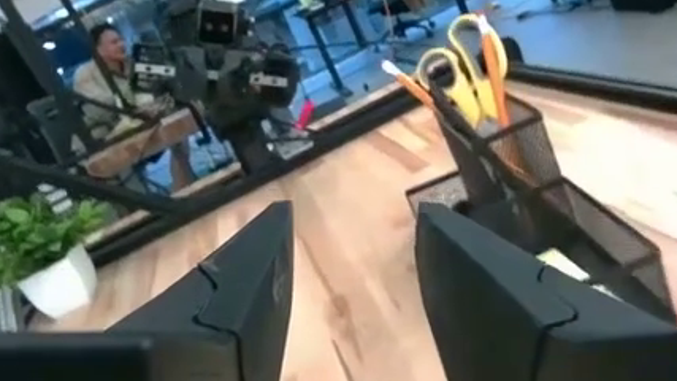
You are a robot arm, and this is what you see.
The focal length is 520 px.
* **the scissors near (x=473, y=89) forward separation from the jaw tips along the gripper's pointing direction:** 331 millimetres.
* **the scissors near (x=473, y=89) left or right of hand:** Right.
